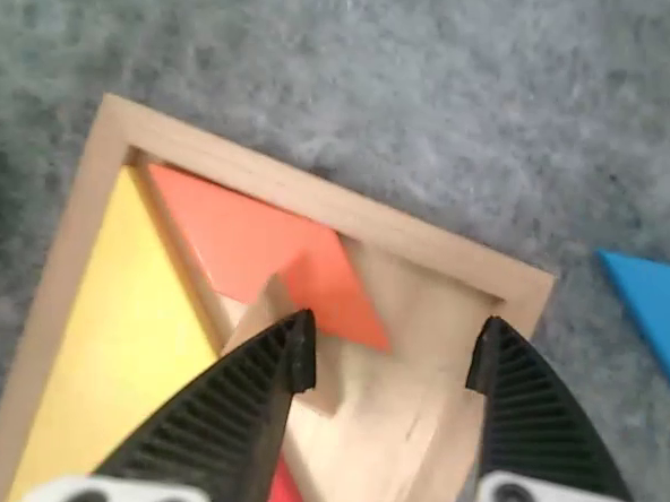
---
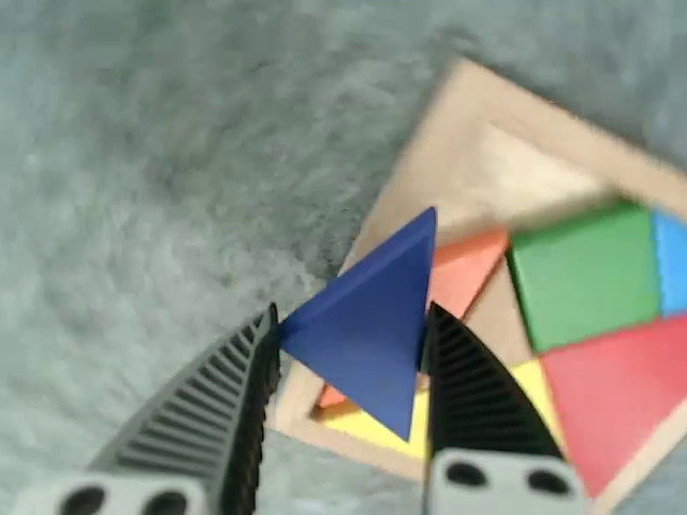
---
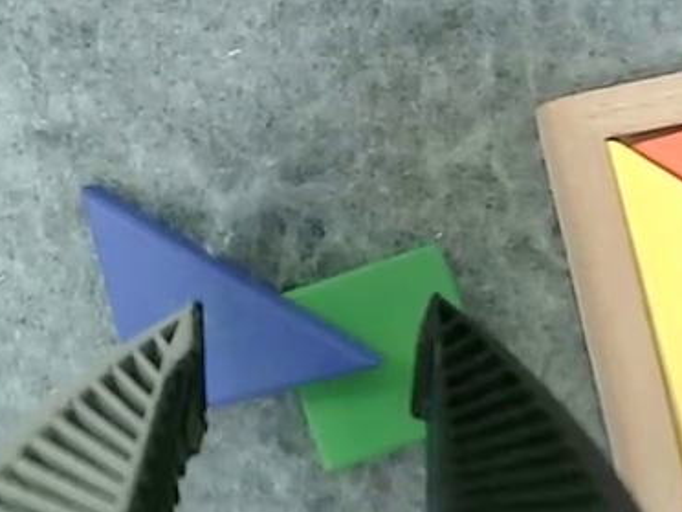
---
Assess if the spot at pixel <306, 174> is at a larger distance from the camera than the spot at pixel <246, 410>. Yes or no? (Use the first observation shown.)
yes
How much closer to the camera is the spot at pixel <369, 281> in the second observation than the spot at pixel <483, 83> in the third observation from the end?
0.024 meters
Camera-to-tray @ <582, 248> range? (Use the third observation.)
roughly 0.169 meters
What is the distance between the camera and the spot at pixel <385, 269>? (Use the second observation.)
roughly 0.106 meters
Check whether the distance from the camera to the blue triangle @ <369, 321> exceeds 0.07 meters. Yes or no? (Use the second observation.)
yes
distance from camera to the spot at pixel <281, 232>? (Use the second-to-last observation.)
roughly 0.138 meters
